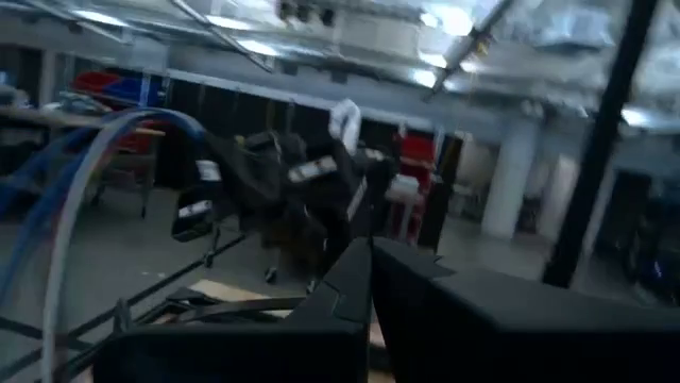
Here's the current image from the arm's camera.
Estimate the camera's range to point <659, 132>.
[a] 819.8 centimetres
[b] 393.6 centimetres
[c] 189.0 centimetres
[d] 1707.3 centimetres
[b]
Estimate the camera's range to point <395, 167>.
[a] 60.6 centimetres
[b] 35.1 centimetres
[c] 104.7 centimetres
[a]
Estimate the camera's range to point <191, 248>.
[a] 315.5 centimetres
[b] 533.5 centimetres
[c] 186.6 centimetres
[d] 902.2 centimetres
[a]
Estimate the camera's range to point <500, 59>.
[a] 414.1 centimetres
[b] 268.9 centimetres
[a]
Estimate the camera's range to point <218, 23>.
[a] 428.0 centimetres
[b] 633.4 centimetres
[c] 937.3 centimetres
[a]
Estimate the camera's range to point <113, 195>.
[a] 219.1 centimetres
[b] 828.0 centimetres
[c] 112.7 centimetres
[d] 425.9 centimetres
[d]
